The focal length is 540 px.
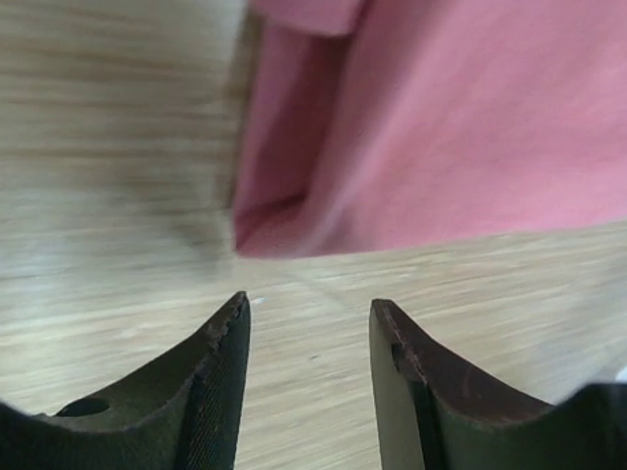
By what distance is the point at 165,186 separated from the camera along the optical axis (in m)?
0.124

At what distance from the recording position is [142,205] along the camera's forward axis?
0.125 m

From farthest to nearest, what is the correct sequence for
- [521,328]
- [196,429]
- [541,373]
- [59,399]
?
[541,373]
[521,328]
[59,399]
[196,429]

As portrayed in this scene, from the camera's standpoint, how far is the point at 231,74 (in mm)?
111

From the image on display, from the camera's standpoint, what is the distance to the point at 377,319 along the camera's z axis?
12.3 cm

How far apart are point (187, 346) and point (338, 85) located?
0.200 ft

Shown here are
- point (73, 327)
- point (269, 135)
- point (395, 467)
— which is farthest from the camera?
point (73, 327)

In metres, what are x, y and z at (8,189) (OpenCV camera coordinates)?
(-0.060, -0.009, 0.107)

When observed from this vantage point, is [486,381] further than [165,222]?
No

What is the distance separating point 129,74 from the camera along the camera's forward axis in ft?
0.332

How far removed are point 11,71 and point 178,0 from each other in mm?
31

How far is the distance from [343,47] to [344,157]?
2.3 centimetres

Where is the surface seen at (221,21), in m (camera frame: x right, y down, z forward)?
(-0.017, -0.040, 0.102)

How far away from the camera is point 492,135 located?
13.4 cm

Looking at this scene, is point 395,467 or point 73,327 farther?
point 73,327

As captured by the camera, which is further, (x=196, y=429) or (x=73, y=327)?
(x=73, y=327)

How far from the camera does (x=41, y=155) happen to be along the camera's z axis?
10.5 centimetres

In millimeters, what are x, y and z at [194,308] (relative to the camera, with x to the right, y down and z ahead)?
(-36, 22, 162)

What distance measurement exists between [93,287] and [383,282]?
0.106 meters

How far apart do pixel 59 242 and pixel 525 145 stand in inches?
4.69

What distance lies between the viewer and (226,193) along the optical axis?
0.134 metres

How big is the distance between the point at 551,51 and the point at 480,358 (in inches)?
9.78

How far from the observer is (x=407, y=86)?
10.6 centimetres
